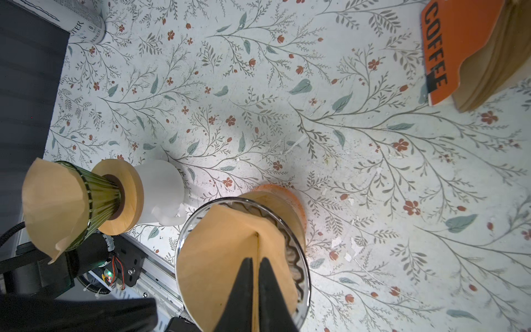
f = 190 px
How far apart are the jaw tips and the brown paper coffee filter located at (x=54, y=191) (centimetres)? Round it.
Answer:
23 cm
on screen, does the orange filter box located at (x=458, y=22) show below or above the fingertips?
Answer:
above
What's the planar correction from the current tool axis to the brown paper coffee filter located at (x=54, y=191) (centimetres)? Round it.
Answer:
21 cm to the left, 3 cm down
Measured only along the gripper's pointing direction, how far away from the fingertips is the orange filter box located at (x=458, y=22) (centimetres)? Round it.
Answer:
15 cm
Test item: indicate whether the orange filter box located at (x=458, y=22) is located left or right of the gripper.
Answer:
right
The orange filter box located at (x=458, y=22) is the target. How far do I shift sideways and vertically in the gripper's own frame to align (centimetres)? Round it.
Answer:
20 cm to the right, 12 cm up
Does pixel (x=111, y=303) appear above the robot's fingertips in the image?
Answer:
no
